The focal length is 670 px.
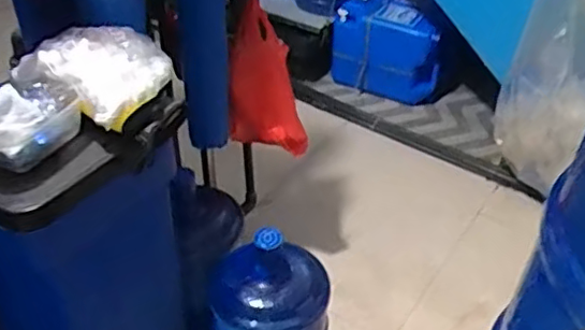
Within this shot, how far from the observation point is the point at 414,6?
7.729 feet

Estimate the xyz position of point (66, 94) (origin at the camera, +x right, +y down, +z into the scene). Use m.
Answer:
(-0.343, -0.107, 1.026)

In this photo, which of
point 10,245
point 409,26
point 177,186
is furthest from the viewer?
point 409,26

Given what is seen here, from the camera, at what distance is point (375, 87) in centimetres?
240.5

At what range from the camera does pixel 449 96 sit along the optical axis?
2421 mm

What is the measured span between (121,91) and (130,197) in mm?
181

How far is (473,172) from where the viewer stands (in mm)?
2083

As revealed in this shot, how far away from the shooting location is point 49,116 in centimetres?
99.3

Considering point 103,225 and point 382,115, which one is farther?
point 382,115

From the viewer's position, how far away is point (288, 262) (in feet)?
4.420

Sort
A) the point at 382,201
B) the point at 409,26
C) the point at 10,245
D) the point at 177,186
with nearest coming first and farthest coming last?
the point at 10,245, the point at 177,186, the point at 382,201, the point at 409,26

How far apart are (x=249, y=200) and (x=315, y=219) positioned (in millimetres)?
221

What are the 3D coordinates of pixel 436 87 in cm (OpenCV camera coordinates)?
(50.9, -27.3, 235.7)

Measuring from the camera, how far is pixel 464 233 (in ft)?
6.548

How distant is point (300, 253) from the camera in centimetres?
141.7

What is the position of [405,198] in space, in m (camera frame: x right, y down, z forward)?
(0.345, 0.102, 2.044)

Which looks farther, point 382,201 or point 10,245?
point 382,201

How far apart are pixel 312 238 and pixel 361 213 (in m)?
0.172

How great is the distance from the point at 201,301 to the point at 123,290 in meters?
0.308

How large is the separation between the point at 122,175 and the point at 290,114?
2.128ft

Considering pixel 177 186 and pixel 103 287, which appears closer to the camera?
pixel 103 287

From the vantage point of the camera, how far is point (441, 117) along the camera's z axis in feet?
7.637

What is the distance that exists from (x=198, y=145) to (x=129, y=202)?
574 millimetres
